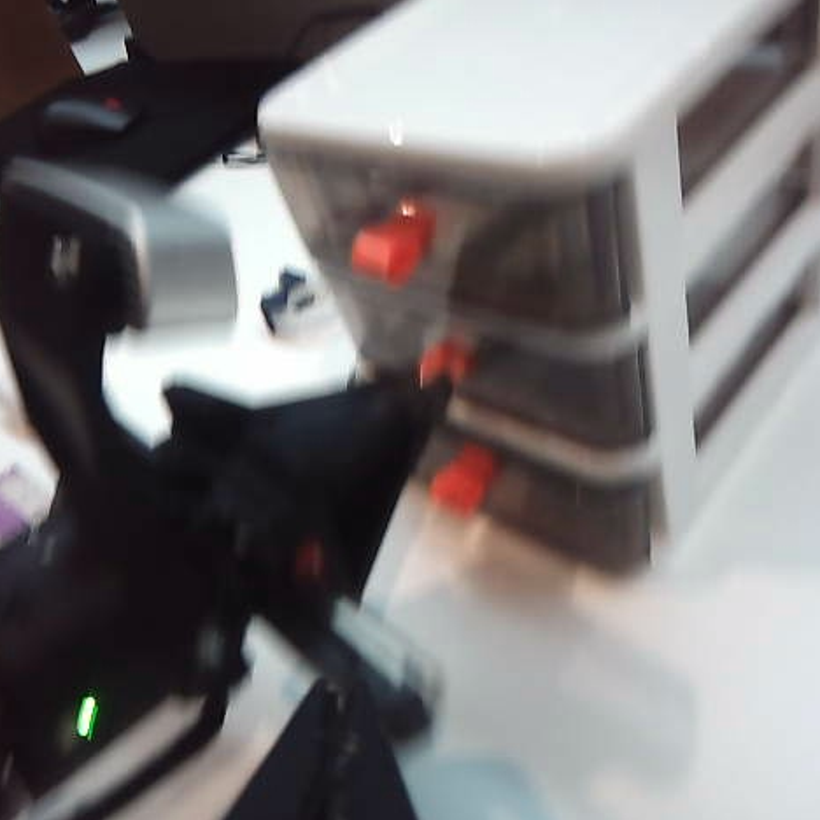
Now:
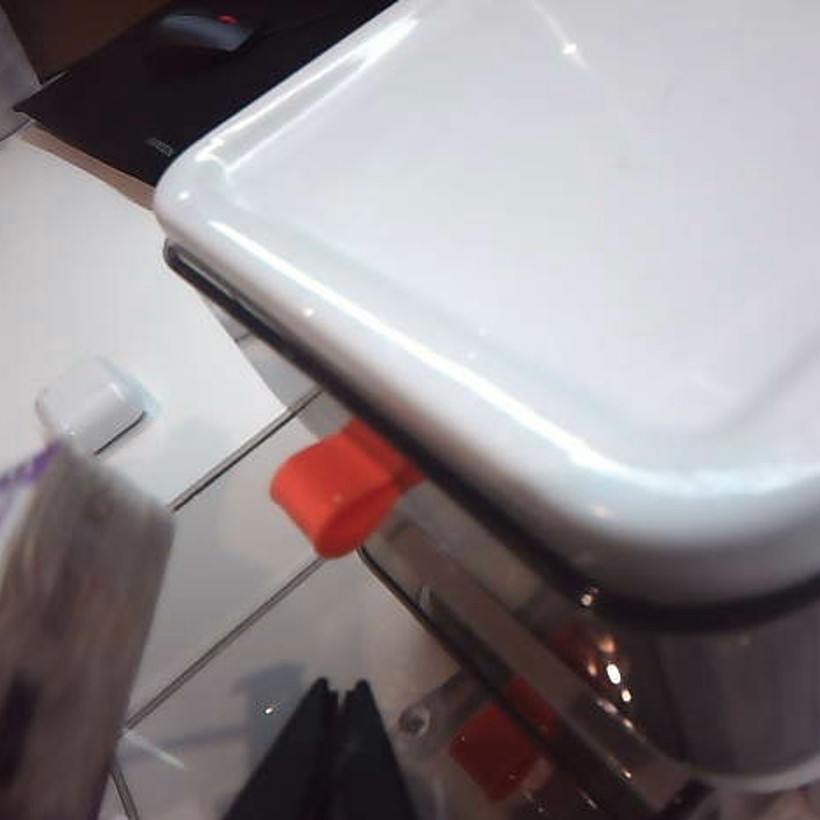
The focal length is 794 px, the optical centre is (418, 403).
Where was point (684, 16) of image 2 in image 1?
[489, 33]
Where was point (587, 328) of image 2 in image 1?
[465, 127]
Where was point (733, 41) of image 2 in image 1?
[512, 39]
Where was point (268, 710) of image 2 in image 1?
hidden
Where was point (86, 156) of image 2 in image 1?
out of view
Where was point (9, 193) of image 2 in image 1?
out of view
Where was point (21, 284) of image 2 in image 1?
out of view
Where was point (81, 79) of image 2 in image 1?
out of view
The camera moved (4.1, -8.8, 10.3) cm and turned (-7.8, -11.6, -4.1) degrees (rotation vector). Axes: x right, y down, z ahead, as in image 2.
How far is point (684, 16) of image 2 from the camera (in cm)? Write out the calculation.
In image 1: (489, 33)
Lens distortion: small
With the camera's turn undone = (489, 33) rotated by (7.8, 11.6, 4.1) degrees = (704, -117)
Shift in y = -117 - 16 = -133 px
Pixels from centre = -117 - 403 = -520 px
Depth = (focal length × move down - pixels from centre × move ahead) / shift = (794 × (-8.8) - (-520) × 10.3) / (-133) = (-6987.2 - (-5356)) / (-133) = -1631.2 / (-133) = 12.3 cm
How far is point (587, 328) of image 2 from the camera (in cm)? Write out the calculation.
In image 1: (465, 127)
Lens distortion: small
With the camera's turn undone = (465, 127) rotated by (7.8, 11.6, 4.1) degrees = (665, -4)
Shift in y = -4 - 328 = -332 px
Pixels from centre = -4 - 403 = -407 px
Depth = (focal length × move down - pixels from centre × move ahead) / shift = (794 × (-8.8) - (-407) × 10.3) / (-332) = (-6987.2 - (-4192.1)) / (-332) = -2795.1 / (-332) = 8.4 cm
